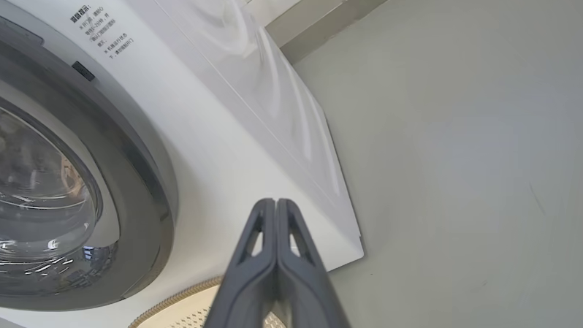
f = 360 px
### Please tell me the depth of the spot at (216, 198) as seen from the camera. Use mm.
411

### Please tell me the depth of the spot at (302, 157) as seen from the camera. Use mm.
469

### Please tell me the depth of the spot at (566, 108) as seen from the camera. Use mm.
489

